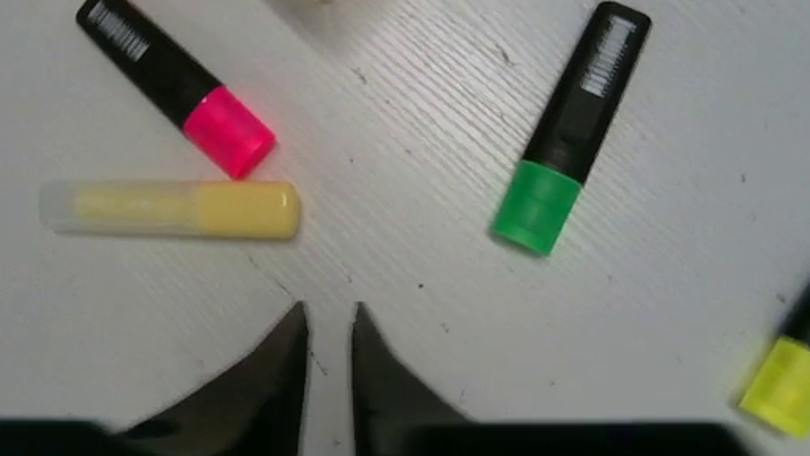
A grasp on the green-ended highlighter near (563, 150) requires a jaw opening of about 1.0 in.
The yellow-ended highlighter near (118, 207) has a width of 0.9 in.
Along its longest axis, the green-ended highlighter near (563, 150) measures 4.1 in.
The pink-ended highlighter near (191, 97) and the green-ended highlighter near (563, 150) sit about 6.1 in from each other.
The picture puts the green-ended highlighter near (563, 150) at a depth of 9.7 in.
